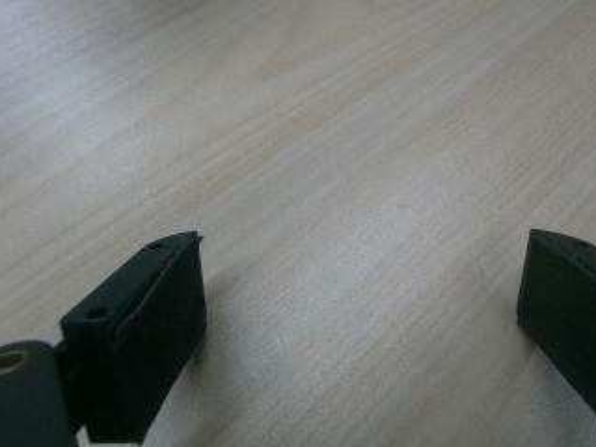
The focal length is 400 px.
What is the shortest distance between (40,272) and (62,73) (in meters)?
0.078

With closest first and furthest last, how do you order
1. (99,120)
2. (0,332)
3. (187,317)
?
1. (187,317)
2. (0,332)
3. (99,120)

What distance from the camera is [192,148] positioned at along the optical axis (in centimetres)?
13.2

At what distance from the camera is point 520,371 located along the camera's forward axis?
0.317 feet

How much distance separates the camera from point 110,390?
0.063m

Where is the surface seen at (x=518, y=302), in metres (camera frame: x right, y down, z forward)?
(0.058, 0.021, 0.102)

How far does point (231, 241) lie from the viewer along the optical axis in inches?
4.60

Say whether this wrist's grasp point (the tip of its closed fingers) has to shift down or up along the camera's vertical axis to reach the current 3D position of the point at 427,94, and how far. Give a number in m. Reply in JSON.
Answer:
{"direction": "up", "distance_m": 0.052}

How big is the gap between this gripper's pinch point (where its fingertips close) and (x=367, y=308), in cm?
1.7

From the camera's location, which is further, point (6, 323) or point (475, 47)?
point (475, 47)

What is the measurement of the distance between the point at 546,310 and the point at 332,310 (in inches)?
1.98

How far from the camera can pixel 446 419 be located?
3.64 inches

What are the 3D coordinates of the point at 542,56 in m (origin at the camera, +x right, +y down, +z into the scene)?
(0.095, -0.064, 0.148)

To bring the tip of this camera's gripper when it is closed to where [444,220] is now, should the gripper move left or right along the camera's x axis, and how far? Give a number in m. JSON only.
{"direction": "right", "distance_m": 0.025}

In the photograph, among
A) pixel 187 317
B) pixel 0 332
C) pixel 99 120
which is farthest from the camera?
pixel 99 120

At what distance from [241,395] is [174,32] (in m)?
0.136

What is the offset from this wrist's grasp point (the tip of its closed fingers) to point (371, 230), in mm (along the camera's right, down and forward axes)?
(2, -5, 5)

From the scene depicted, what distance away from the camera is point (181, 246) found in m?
0.082

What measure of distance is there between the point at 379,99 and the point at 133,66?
90 mm

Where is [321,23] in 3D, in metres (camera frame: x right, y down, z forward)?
(0.010, -0.080, 0.160)

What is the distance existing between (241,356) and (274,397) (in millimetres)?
13

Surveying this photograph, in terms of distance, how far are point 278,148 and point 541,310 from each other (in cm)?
8.7

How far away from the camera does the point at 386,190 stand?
0.403 feet

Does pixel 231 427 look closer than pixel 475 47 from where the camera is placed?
Yes

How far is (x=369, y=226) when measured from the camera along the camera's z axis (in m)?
0.117

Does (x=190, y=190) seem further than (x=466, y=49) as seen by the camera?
No

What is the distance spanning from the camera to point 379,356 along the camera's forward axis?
0.100 m
